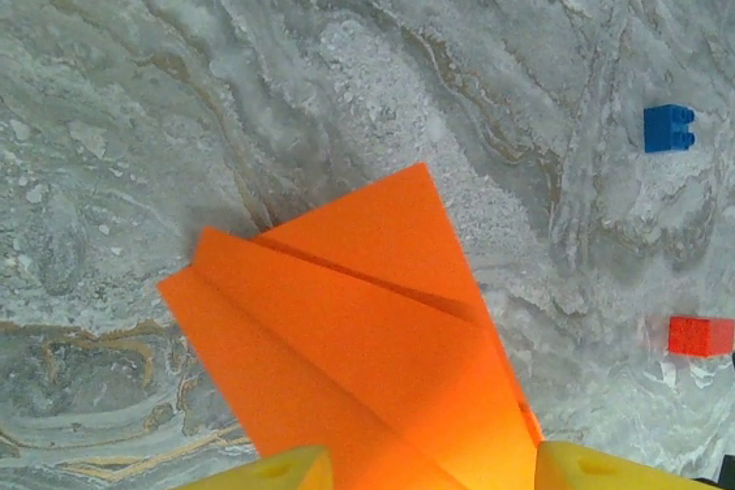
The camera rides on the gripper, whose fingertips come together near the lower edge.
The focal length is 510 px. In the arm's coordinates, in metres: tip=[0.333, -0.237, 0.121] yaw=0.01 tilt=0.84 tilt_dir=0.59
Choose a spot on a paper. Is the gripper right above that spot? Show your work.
Paper: pixel (378, 330)
Spot straight below the gripper: (218, 377)
Offset right in the image ~ 0.041 m
Offset up in the image ~ 0.016 m
Image right, in the arm's axes = (cos(yaw), sin(yaw)) = (cos(0.01), sin(0.01)) = (1.000, 0.010)
Image up, in the arm's axes = (-sin(yaw), cos(yaw)) = (-0.010, 1.000)
Move = offset right * image right + offset up * image up = 0.041 * (1.000, 0.010) + 0.016 * (-0.010, 1.000) = (0.041, 0.016) m
Target = tip + move = (0.333, -0.237) + (0.041, 0.016) = (0.374, -0.221) m
Distance to move = sqrt(0.041**2 + 0.016**2) = 0.044 m
Lined up (within 0.02 m)? 0.044 >= 0.02, so no
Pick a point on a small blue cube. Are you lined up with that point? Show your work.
Small blue cube: pixel (669, 128)
Spot straight below the gripper: (218, 377)
Offset right in the image ~ 0.306 m
Offset up in the image ~ 0.134 m
Image right, in the arm's axes = (cos(yaw), sin(yaw)) = (cos(0.01), sin(0.01)) = (1.000, 0.010)
Image up, in the arm's axes = (-sin(yaw), cos(yaw)) = (-0.010, 1.000)
Move = offset right * image right + offset up * image up = 0.306 * (1.000, 0.010) + 0.134 * (-0.010, 1.000) = (0.305, 0.137) m
Target = tip + move = (0.333, -0.237) + (0.305, 0.137) = (0.638, -0.100) m
Distance to move = sqrt(0.305**2 + 0.137**2) = 0.334 m
Lined up (within 0.02 m)? 0.334 >= 0.02, so no
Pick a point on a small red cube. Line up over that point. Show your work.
Small red cube: pixel (701, 335)
Spot straight below the gripper: (218, 377)
Offset right in the image ~ 0.362 m
Offset up in the image ~ -0.018 m (measured in the arm's xy plane; from this camera angle, the point appears above the landing spot)
Image right, in the arm's axes = (cos(yaw), sin(yaw)) = (cos(0.01), sin(0.01)) = (1.000, 0.010)
Image up, in the arm's axes = (-sin(yaw), cos(yaw)) = (-0.010, 1.000)
Move = offset right * image right + offset up * image up = 0.362 * (1.000, 0.010) + (-0.018) * (-0.010, 1.000) = (0.362, -0.014) m
Target = tip + move = (0.333, -0.237) + (0.362, -0.014) = (0.695, -0.251) m
Distance to move = sqrt(0.362**2 + (-0.014)**2) = 0.362 m
Lined up before the move (within 0.02 m)? 0.362 >= 0.02, so no
